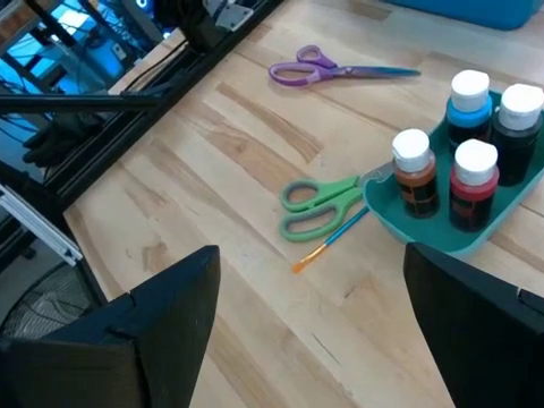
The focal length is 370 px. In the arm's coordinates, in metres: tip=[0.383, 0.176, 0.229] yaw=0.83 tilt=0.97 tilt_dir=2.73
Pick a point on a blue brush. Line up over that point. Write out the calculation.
Blue brush: pixel (329, 240)
Spot straight below the gripper: (426, 359)
Offset right in the picture ≈ -0.073 m
Offset up in the picture ≈ 0.116 m
Picture right, in the arm's axes = (cos(yaw), sin(yaw)) = (cos(0.83), sin(0.83)) = (0.675, 0.738)
Picture up, in the arm's axes = (-sin(yaw), cos(yaw)) = (-0.738, 0.675)
Move = offset right × picture right + offset up × picture up = -0.073 × (0.675, 0.738) + 0.116 × (-0.738, 0.675) = (-0.135, 0.024) m
Target = tip + move = (0.383, 0.176) + (-0.135, 0.024) = (0.248, 0.200) m
Distance to move = √((-0.135)² + 0.024²) = 0.137 m
Lined up before moving (within 0.02 m)? 0.137 ≥ 0.02, so no
